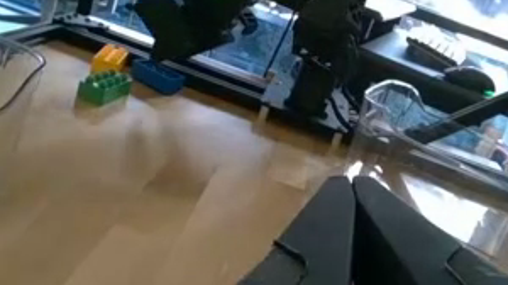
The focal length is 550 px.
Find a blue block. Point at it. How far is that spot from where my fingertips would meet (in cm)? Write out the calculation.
Where the fingertips would meet: pixel (347, 206), depth: about 11.0 cm
Blue block: pixel (158, 77), depth: about 71.8 cm
Ahead = object depth - fingertip depth = 71.8 - 11.0 = 60.8 cm
Right of the fingertips: about -19.1 cm
Down from the fingertips: about -6.2 cm
Distance = sqrt(ahead^2 + right^2 + down^2) = sqrt(60.8^2 + (-19.1)^2 + (-6.2)^2) = 64.0 cm
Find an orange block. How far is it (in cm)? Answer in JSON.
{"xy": [109, 61], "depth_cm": 69.5}
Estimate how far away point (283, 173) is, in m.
0.60
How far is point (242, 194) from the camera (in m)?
0.53
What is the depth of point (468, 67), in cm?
117.4
